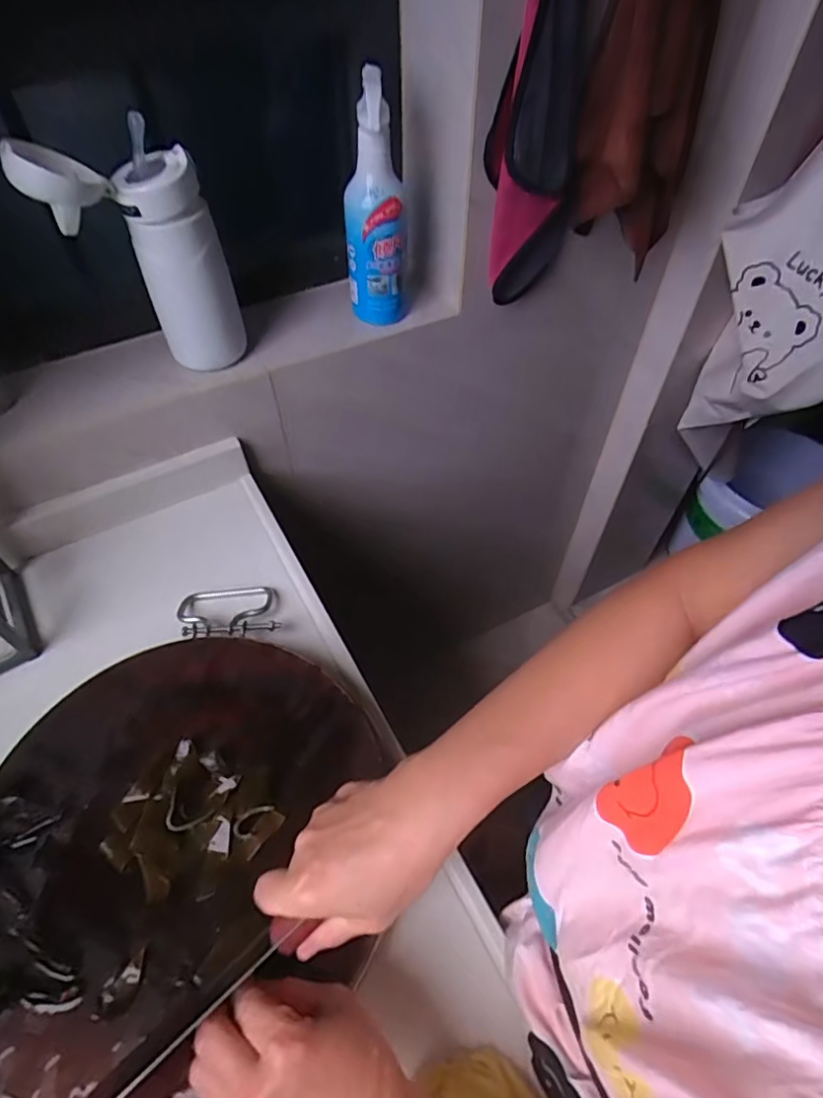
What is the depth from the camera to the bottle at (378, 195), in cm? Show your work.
Opposite edges: (365, 64), (382, 327)
Actual size across the view: about 27.8 cm
Size in the image = sqrt((382 - 365)^2 + (327 - 64)^2) = 264 px
Focal length: about 570 px
Depth = focal length * actual size / size in the image = 570 * 27.8 / 264 = 60.0 cm
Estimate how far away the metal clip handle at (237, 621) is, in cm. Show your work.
Opposite edges: (176, 617), (276, 607)
Actual size across the view: about 9.8 cm
Size in the image = sqrt((276 - 176)^2 + (617 - 607)^2) = 100 px
Depth = focal length * actual size / size in the image = 570 * 9.8 / 100 = 55.9 cm
